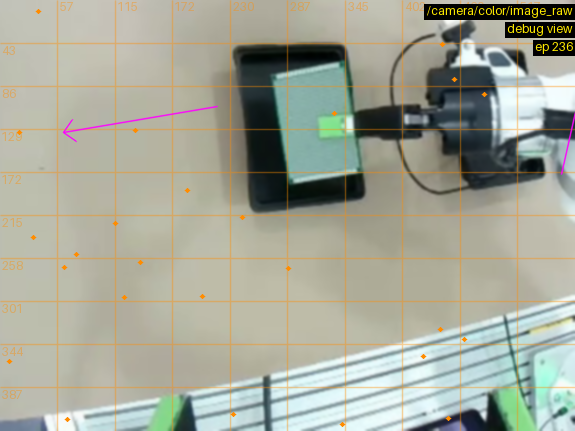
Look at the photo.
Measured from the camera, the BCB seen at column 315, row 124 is 57 centimetres away.
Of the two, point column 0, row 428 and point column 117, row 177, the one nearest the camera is point column 117, row 177.
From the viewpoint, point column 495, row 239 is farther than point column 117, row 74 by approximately 13 centimetres.
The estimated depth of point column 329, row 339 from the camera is 66 centimetres.
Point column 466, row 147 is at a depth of 52 centimetres.
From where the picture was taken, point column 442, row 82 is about 51 centimetres away.
